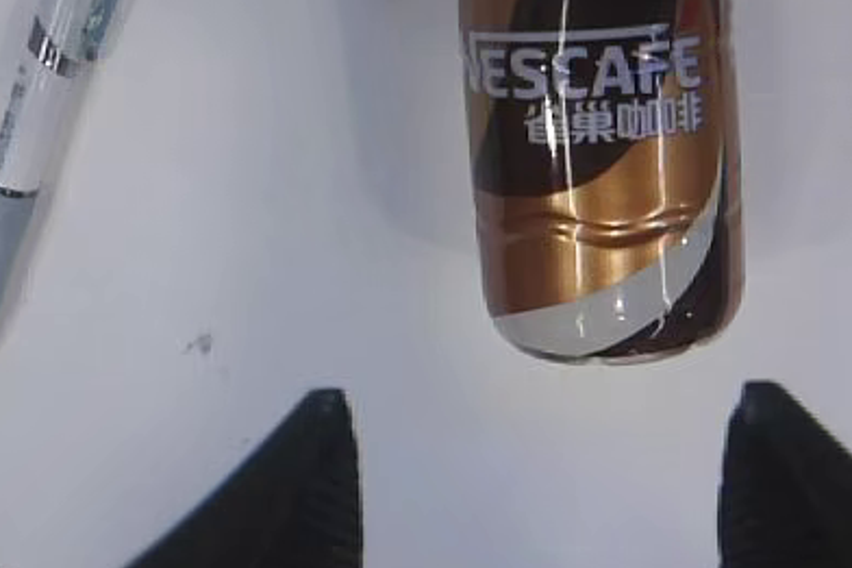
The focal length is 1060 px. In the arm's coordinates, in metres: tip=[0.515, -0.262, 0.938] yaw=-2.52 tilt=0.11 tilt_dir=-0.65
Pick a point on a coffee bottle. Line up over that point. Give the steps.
Coffee bottle: at (596, 59)
Where the gripper would land: (540, 173)
Offset right in the picture ≈ 0.010 m
Offset up in the picture ≈ 0.022 m
Picture right, in the arm's axes = (cos(yaw), sin(yaw)) = (cos(-2.52), sin(-2.52)) = (-0.813, -0.582)
Picture up, in the arm's axes = (-sin(yaw), cos(yaw)) = (0.582, -0.813)
Move = offset right × picture right + offset up × picture up = 0.010 × (-0.813, -0.582) + 0.022 × (0.582, -0.813) = (0.005, -0.024) m
Target = tip + move = (0.515, -0.262) + (0.005, -0.024) = (0.520, -0.286) m
Distance to move = √(0.005² + (-0.024)²) = 0.025 m
Lined up already (within 0.02 m)? 0.025 ≥ 0.02, so no
